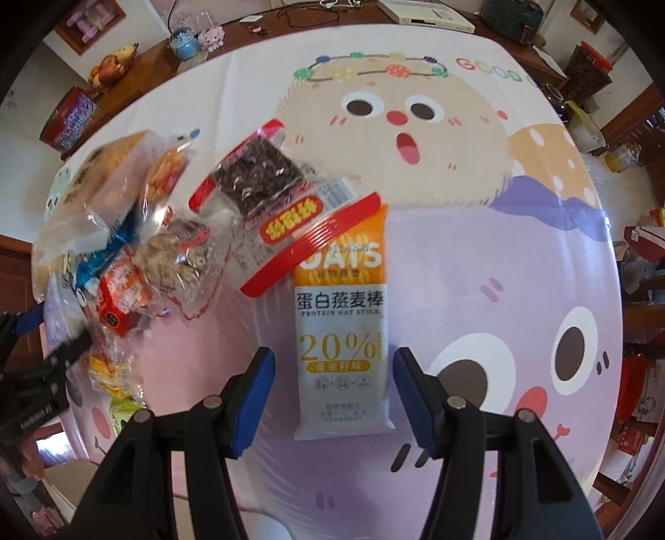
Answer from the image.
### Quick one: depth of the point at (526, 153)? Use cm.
About 13.2 cm.

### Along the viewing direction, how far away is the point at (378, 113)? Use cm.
About 14.1 cm.

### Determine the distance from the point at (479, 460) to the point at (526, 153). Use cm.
About 20.2 cm.

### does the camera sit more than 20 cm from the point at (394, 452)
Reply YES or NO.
NO.

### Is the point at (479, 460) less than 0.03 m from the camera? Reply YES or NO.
NO.

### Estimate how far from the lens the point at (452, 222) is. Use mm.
About 132 mm.

